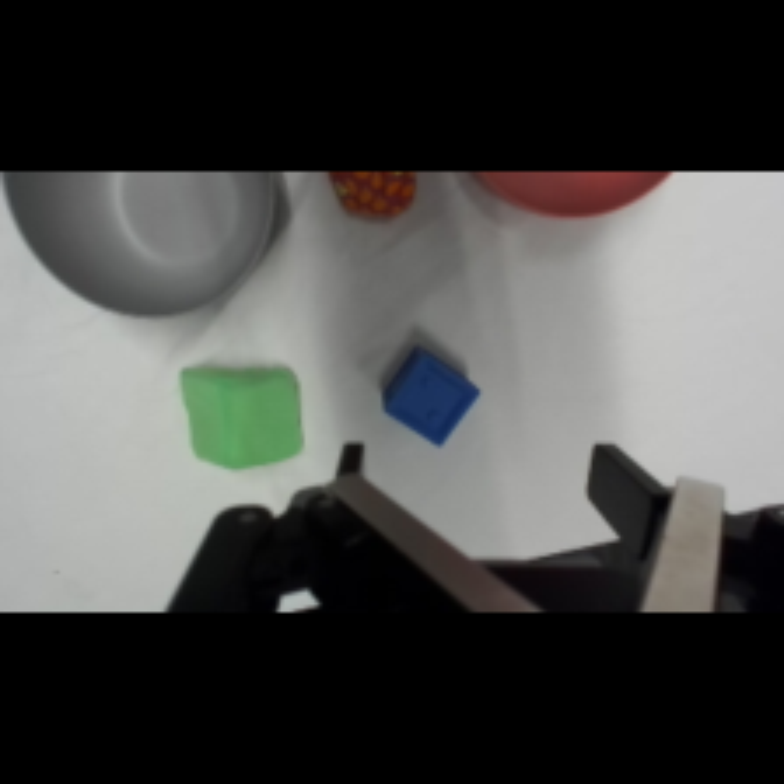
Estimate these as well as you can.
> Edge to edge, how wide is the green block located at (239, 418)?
90 mm.
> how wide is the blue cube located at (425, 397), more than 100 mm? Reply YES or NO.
NO.
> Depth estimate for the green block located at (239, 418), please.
334 mm.
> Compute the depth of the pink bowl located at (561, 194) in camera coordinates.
326 mm.
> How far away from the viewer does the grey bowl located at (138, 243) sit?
339 mm.
